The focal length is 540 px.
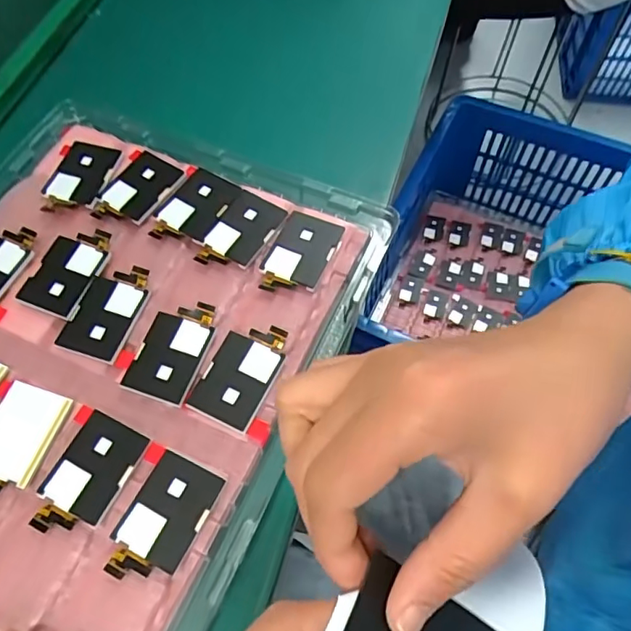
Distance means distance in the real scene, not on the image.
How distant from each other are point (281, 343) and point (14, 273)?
0.542ft

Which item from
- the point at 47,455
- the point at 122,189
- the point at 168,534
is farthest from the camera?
the point at 122,189

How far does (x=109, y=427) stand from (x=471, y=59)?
62.62 inches

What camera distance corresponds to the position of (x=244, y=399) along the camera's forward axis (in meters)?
0.28

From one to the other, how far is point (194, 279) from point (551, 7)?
0.89 m

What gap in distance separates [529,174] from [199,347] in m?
0.81

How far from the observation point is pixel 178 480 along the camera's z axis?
0.26m

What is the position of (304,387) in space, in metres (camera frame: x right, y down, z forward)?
(-0.004, 0.028, 0.210)

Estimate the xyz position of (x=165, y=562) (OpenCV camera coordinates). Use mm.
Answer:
(-67, 111, 241)

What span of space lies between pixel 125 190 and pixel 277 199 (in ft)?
0.32

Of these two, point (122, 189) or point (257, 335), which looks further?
point (122, 189)

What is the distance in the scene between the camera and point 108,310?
301 mm

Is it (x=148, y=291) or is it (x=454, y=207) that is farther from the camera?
(x=454, y=207)

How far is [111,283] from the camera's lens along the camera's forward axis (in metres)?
0.31

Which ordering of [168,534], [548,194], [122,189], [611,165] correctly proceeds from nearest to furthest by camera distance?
[168,534] < [122,189] < [611,165] < [548,194]

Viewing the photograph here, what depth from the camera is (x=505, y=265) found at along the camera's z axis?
0.87 metres

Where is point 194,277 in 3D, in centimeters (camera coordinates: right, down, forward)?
(-7.1, -2.2, 31.4)

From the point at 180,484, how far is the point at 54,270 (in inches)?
5.97

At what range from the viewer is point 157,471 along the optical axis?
0.26 meters

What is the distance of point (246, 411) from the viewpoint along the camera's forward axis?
0.897ft

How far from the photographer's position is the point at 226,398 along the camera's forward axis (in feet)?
0.91

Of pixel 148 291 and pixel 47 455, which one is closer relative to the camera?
pixel 47 455

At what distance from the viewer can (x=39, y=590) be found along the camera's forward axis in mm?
244
